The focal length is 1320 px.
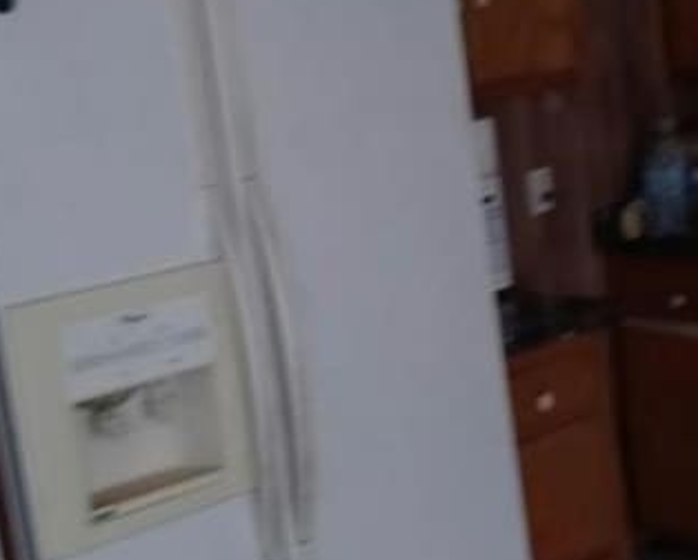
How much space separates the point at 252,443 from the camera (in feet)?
6.97

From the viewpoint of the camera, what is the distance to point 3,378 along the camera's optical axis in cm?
191

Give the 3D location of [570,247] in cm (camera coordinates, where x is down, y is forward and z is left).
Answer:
(-8, 344, -58)

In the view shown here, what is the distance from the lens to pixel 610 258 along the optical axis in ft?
11.3

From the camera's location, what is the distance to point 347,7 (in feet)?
7.19

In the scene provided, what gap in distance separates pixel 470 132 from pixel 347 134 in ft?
0.96

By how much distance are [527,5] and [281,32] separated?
0.92 meters

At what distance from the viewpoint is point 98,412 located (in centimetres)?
205

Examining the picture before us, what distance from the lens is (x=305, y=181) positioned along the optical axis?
215cm

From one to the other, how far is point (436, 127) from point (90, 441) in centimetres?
80

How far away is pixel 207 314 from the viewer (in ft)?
6.79

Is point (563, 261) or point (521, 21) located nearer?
point (521, 21)

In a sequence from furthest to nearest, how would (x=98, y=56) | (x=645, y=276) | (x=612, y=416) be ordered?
(x=645, y=276), (x=612, y=416), (x=98, y=56)

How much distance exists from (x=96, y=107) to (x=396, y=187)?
22.2 inches

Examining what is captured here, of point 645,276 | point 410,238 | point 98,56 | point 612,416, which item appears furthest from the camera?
point 645,276

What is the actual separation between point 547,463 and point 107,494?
0.99 meters

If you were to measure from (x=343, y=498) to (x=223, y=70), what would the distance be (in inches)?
29.3

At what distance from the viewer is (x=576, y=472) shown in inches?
107

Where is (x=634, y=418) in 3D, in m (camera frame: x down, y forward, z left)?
(0.37, 3.49, -0.76)

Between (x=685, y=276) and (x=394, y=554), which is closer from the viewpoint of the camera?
(x=394, y=554)

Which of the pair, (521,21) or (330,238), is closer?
(330,238)

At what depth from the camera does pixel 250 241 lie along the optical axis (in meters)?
2.09

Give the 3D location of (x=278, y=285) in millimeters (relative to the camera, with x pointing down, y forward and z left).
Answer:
(8, 2102, 110)
